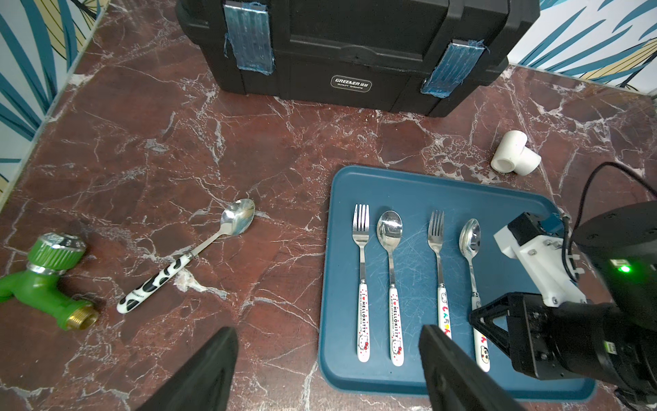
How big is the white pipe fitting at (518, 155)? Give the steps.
True size: about 6.3 cm
Edges: (511, 171), (527, 137)
Apparent size = sqrt((527 - 511)^2 + (171 - 137)^2) = 38 px
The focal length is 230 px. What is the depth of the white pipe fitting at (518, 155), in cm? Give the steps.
Distance = focal length * true size / apparent size = 230 * 6.3 / 38 = 38.1 cm
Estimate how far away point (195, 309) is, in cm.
27.3
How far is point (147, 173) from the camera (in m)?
0.31
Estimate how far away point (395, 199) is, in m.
0.35
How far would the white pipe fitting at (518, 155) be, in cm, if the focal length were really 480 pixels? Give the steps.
Distance = focal length * true size / apparent size = 480 * 6.3 / 38 = 79.6 cm
